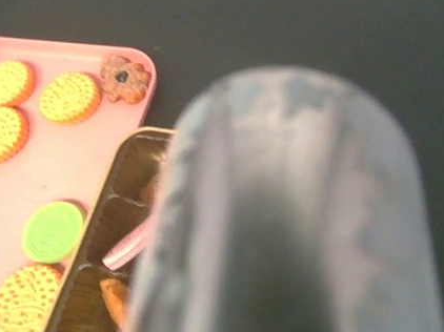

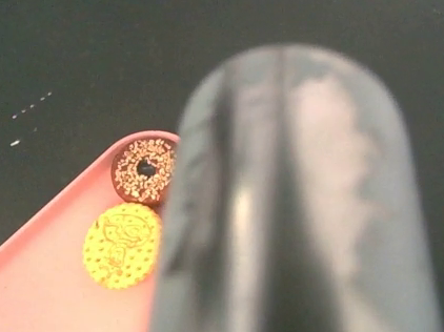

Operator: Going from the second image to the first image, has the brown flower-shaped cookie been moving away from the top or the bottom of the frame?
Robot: the bottom
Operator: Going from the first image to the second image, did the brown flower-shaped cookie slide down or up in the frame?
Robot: down
